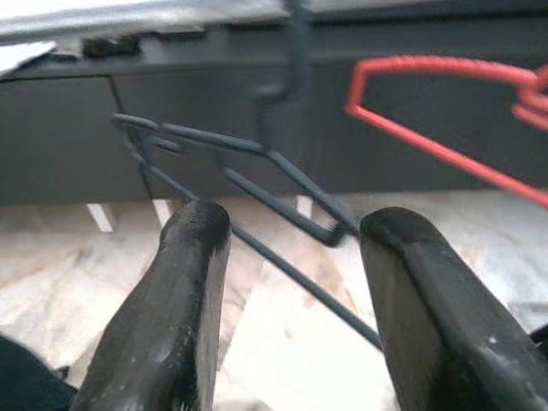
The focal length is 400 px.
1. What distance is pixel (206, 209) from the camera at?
around 4 inches
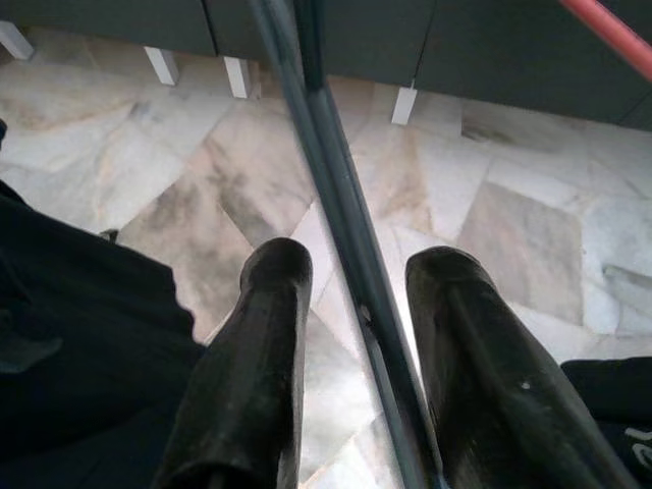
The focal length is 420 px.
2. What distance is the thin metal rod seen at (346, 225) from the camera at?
around 3 inches
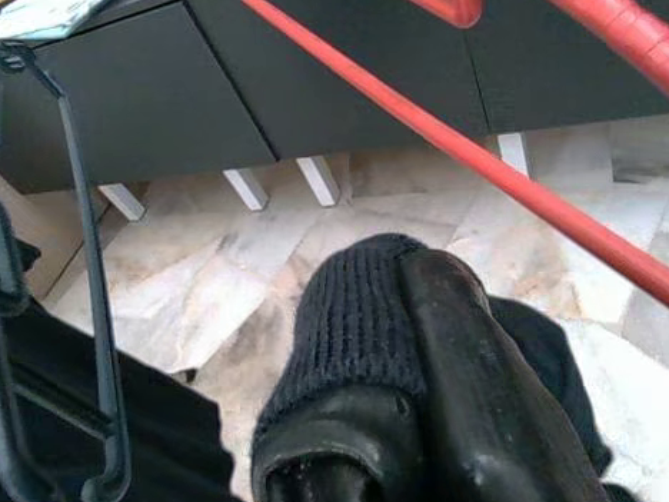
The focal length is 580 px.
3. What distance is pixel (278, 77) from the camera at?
around 35 inches
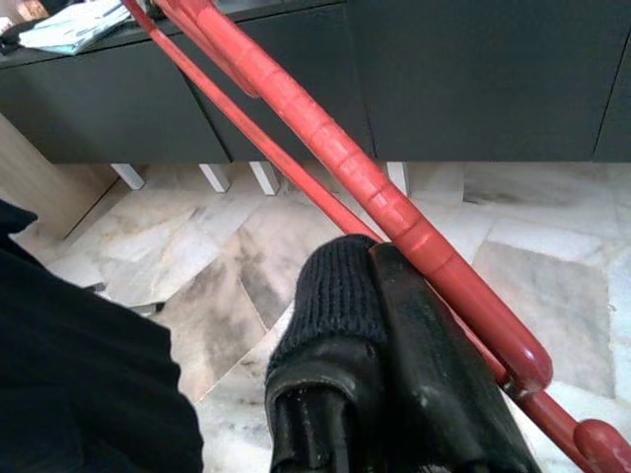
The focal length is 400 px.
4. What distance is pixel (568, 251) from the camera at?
around 31 inches
